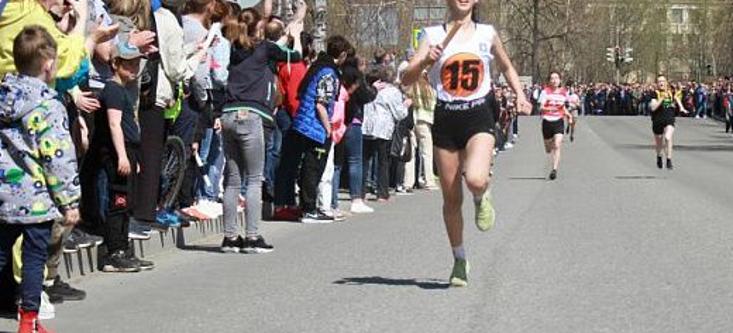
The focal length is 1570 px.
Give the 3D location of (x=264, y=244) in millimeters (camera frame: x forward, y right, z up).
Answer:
(12827, -828, -635)

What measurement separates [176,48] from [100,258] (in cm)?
181

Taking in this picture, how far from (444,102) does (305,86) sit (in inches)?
202

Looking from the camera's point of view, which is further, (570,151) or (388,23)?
(570,151)

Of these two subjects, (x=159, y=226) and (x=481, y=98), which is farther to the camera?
(x=159, y=226)

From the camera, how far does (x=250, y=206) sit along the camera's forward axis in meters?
12.6

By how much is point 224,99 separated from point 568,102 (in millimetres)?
18019

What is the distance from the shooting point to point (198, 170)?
49.1ft

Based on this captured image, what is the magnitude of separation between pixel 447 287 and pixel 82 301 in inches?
87.3

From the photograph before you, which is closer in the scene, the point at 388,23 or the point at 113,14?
the point at 113,14

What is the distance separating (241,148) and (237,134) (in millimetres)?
122

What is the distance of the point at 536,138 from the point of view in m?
53.7

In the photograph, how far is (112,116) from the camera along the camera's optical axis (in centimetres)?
1013

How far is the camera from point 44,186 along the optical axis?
7431mm

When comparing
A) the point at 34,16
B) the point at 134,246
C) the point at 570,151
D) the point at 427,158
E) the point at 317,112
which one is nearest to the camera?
the point at 34,16

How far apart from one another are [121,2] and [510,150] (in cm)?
3261

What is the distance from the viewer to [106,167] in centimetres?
1023

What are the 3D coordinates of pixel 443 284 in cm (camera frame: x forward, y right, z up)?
(997, 49, -75)

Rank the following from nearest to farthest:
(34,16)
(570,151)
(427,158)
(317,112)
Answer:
1. (34,16)
2. (317,112)
3. (427,158)
4. (570,151)

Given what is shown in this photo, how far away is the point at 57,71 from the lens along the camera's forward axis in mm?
8103

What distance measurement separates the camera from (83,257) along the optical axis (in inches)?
428

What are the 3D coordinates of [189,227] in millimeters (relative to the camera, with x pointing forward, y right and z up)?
(13879, -1547, -536)

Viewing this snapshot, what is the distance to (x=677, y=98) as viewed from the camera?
3052 cm
